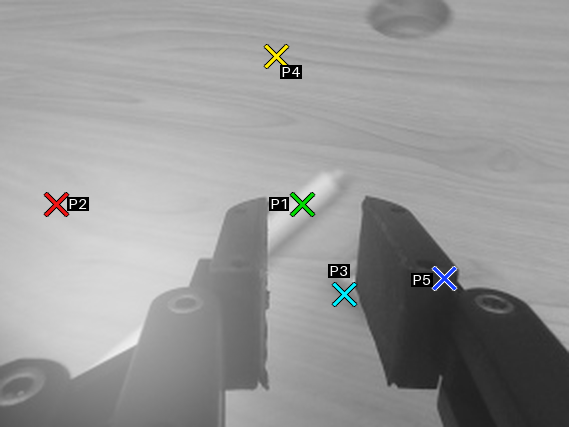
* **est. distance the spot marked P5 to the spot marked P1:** 11.9 centimetres.
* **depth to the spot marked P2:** 22.5 centimetres.
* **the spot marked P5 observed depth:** 7.6 centimetres.
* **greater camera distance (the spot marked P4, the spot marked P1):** The spot marked P4.
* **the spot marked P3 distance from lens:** 17.8 centimetres.
